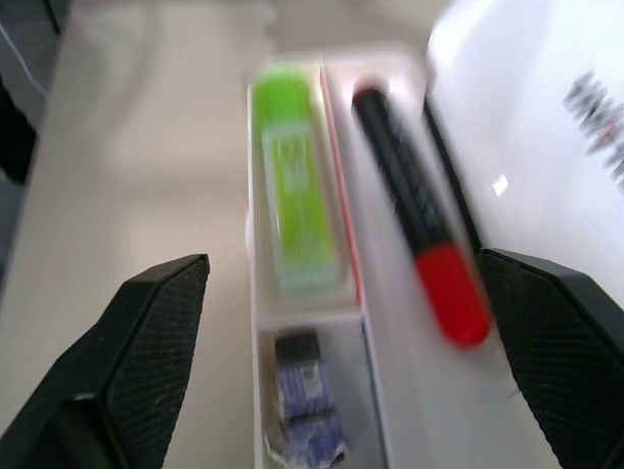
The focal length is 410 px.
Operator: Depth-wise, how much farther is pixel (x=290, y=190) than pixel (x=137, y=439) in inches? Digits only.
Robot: 4.1
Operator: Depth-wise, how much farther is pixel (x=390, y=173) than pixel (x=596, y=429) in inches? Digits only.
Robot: 4.5
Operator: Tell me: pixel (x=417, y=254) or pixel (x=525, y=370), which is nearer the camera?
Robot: pixel (x=525, y=370)
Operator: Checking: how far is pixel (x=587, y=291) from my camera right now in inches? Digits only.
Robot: 2.8
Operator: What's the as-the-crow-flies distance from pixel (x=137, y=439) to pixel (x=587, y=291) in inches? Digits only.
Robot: 3.1
